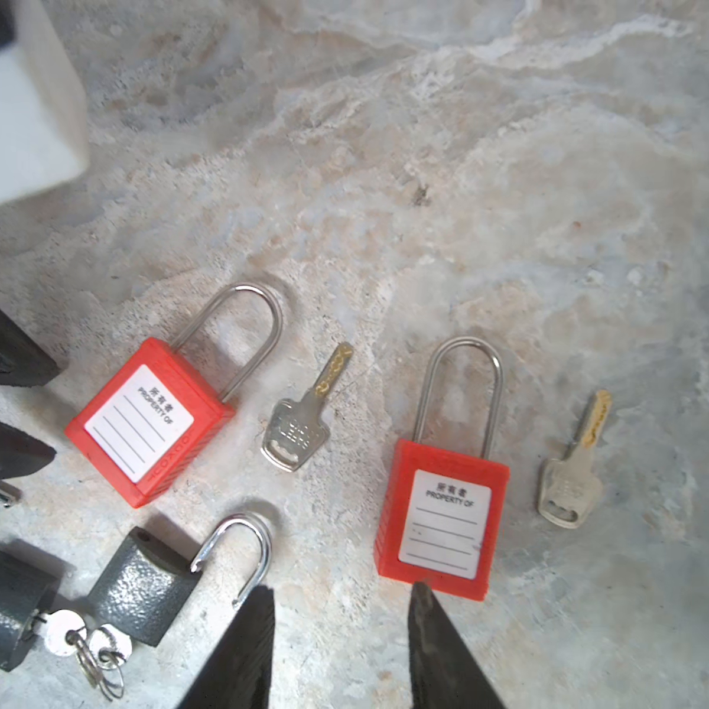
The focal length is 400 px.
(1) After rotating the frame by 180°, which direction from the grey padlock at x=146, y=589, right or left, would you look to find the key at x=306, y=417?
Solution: left
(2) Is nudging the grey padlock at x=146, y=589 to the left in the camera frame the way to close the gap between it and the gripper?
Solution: no
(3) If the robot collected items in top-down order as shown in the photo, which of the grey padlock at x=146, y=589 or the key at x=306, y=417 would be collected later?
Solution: the grey padlock
